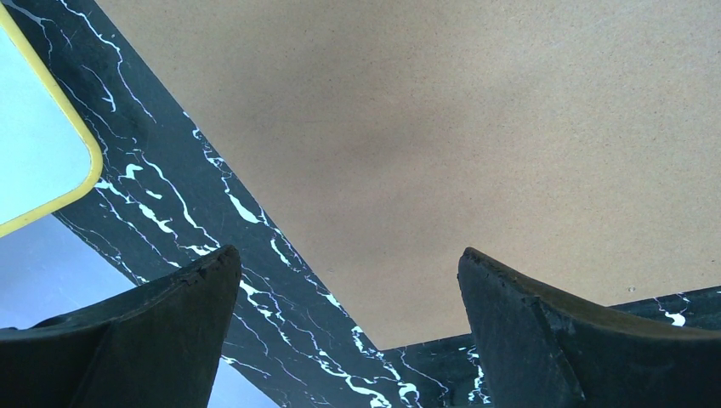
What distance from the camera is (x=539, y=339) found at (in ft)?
0.277

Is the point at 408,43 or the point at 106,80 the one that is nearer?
the point at 408,43

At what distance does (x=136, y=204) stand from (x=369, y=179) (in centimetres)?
17.0

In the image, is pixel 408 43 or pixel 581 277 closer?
pixel 408 43

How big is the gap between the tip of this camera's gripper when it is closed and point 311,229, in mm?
98

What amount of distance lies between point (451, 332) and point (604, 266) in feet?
0.385

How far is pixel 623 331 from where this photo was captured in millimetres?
63

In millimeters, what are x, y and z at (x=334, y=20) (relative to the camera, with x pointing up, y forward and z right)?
(85, 167, -9)

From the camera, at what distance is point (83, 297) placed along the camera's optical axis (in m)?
0.311

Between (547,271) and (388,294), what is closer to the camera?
(547,271)

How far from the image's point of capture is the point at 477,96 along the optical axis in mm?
177

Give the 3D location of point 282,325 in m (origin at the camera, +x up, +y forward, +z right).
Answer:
(-0.103, 0.321, -0.062)

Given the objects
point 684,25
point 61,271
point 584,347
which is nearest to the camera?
point 584,347

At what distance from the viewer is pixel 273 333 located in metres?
0.332

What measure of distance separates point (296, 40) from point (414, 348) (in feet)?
0.843

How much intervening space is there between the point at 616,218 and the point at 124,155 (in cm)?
30.0

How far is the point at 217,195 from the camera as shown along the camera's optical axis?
24.3 centimetres

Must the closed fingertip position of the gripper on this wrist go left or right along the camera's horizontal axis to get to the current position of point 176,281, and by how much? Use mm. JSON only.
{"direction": "left", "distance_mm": 46}

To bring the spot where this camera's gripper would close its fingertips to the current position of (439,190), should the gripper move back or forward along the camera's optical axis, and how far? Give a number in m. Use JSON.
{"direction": "forward", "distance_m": 0.063}

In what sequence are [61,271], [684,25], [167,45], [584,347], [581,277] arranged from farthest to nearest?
[61,271] → [581,277] → [167,45] → [684,25] → [584,347]

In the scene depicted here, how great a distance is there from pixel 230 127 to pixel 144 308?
0.470 feet

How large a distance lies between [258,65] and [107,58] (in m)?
0.087

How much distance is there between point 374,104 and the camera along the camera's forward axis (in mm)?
187

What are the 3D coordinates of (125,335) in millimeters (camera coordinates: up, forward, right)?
(-26, 74, -46)

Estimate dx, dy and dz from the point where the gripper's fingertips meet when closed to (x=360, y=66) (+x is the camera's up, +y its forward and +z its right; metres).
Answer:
(0.086, 0.028, 0.005)

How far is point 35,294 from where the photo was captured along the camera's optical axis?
282 millimetres

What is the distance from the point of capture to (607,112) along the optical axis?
0.173m
